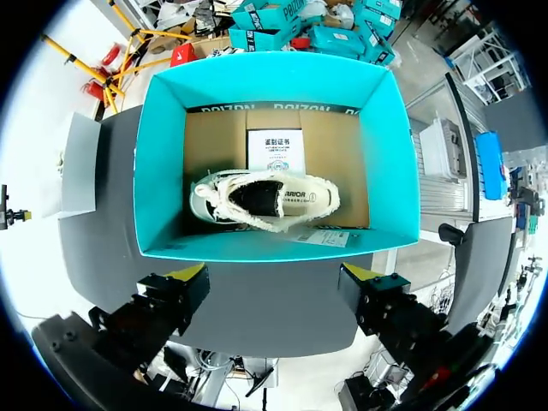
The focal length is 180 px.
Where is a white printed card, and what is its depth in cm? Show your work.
Pixel: (276, 148)
Opposite edges: (247, 151), (303, 151)
Apparent span = 303 − 247 = 56 px
Real span ≈ 11.1 cm
Depth = focal length × real span ÷ apparent span = 180 × 11.1 ÷ 56 = 35.7 cm
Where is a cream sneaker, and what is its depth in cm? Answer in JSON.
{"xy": [266, 199], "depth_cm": 27.2}
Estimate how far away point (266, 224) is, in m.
0.245
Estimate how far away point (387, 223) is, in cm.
28.2
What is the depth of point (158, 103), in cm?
22.4
